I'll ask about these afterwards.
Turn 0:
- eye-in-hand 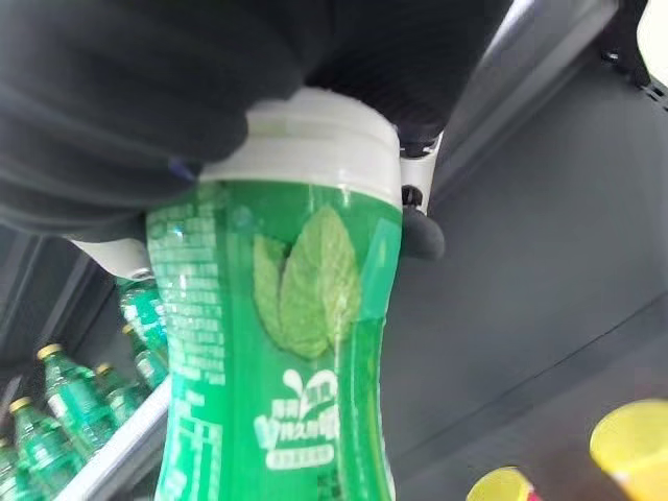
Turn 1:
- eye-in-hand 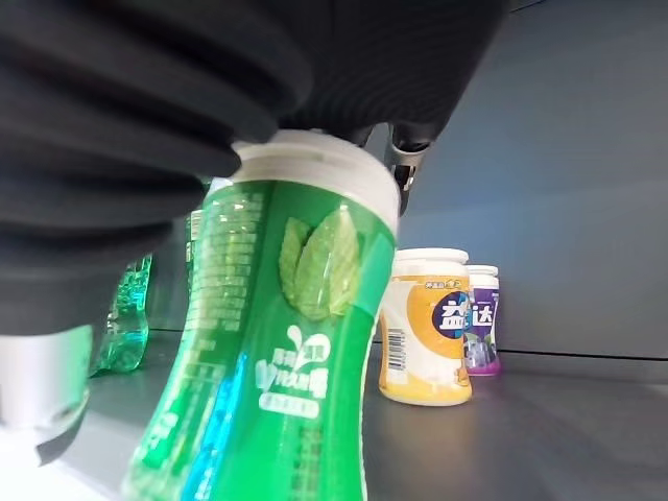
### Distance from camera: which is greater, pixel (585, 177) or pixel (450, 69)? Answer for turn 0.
The more distant is pixel (585, 177).

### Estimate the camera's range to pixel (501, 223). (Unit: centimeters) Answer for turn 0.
About 43.3 cm from the camera.

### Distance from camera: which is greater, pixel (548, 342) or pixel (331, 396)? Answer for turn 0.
Probably pixel (548, 342).

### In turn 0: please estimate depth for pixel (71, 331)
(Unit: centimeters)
Maybe 77.5 cm.

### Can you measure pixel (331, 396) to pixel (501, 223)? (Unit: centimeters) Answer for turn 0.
~44.5 cm

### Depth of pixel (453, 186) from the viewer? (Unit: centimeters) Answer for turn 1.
Somewhere near 32.5 cm.

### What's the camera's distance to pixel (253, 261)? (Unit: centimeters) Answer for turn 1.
About 6.9 cm.

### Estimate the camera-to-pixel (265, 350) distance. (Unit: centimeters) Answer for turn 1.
About 6.7 cm.

